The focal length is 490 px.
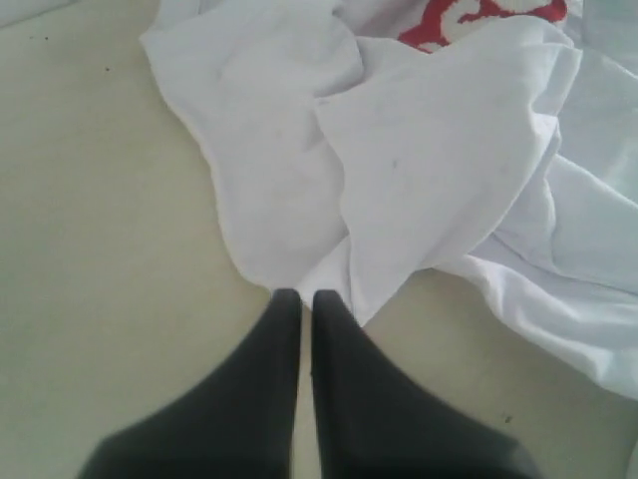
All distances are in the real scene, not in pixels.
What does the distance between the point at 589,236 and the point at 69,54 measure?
12.13 inches

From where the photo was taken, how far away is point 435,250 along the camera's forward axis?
24.9 centimetres

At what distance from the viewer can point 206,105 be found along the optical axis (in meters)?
0.283

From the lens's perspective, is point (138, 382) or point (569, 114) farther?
point (569, 114)

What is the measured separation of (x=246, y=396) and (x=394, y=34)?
29.8 cm

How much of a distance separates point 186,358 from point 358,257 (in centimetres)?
9.5

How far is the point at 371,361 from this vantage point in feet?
0.261

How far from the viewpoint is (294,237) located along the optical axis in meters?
0.254

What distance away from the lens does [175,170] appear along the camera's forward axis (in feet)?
0.875

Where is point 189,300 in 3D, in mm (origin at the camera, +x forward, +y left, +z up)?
(241, 62, -41)

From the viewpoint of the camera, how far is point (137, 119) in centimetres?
27.5

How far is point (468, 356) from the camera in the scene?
0.245 m

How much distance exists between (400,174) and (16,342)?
19.7 cm

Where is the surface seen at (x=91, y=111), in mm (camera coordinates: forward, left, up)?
(274, 125, 59)

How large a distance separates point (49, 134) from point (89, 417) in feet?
0.484

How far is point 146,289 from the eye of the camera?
0.241 m

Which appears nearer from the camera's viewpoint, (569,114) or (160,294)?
(160,294)

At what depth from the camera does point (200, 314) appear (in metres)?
0.240

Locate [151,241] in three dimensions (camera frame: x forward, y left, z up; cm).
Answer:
(25.0, 8.4, -1.3)

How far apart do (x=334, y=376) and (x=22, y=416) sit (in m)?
0.202

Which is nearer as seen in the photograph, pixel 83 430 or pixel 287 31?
pixel 83 430
